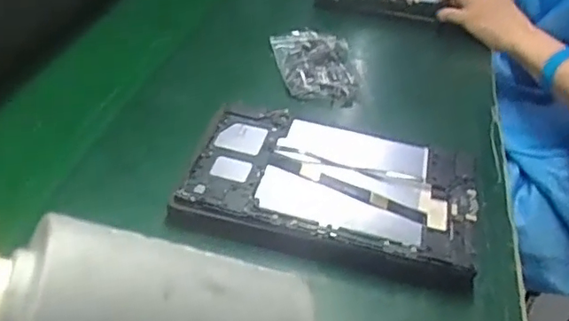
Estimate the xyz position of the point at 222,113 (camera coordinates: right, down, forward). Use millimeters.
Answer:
(-59, -45, 551)

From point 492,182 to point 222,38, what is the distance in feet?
1.229

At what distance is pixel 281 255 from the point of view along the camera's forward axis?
0.449 m

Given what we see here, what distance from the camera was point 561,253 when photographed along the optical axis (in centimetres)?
76.1

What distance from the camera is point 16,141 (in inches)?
20.02

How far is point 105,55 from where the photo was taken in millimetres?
660

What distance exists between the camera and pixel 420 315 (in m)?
0.426

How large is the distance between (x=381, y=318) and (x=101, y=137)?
0.302 meters

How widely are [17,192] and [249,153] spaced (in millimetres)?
197

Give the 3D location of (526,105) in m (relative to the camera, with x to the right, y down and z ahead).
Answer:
(0.339, -0.077, 0.801)

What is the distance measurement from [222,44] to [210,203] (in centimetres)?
30.3

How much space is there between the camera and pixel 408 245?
444 millimetres

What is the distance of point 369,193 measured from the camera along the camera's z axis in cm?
47.8

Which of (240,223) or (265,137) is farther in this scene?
(265,137)

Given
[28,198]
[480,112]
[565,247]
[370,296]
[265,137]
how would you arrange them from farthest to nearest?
[565,247], [480,112], [265,137], [28,198], [370,296]

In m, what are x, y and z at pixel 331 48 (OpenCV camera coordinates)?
(0.057, -0.136, 0.693)

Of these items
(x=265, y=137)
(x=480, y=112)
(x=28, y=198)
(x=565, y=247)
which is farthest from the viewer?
(x=565, y=247)

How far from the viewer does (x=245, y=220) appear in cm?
44.9

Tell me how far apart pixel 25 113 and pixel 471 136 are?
449mm

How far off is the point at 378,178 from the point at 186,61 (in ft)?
0.940

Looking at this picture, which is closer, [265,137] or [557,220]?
[265,137]

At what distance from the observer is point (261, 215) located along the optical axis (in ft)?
1.476

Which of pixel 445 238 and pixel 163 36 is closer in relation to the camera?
pixel 445 238
